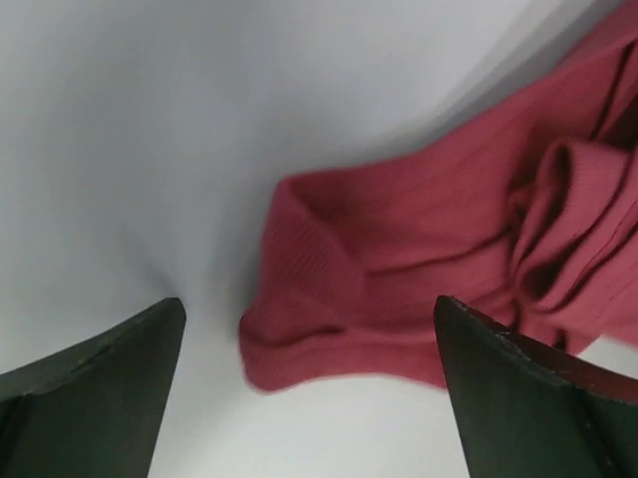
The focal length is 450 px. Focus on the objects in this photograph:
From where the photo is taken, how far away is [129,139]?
0.13 meters

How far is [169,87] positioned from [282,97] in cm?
3.3

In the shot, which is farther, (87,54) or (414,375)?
(414,375)

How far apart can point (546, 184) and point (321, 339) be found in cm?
10.1

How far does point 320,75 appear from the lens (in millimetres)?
141

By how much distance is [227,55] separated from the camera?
0.13 m

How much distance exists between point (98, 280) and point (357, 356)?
0.10 m

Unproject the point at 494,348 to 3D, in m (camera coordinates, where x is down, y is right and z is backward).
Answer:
(0.025, 0.040, -0.101)

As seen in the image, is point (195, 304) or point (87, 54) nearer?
point (87, 54)

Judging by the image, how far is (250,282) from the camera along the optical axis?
0.15m

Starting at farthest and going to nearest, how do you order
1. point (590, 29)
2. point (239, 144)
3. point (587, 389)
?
point (590, 29) → point (239, 144) → point (587, 389)

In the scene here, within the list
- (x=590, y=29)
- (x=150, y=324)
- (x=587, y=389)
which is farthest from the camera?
(x=590, y=29)

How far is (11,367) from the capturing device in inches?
5.41

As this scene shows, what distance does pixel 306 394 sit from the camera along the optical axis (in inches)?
6.90

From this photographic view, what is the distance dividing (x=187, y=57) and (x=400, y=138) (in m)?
0.07

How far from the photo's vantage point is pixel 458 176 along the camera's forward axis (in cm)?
16.6

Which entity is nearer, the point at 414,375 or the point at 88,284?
the point at 88,284

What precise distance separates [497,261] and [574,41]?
0.09 meters

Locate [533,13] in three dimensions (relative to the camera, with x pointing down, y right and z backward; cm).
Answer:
(-7.8, 7.4, -15.7)

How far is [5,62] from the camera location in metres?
0.12

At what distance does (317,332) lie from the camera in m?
0.16

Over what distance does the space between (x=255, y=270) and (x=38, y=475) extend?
3.61 inches

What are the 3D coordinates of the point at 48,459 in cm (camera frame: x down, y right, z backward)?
(3.7, -4.5, -7.1)
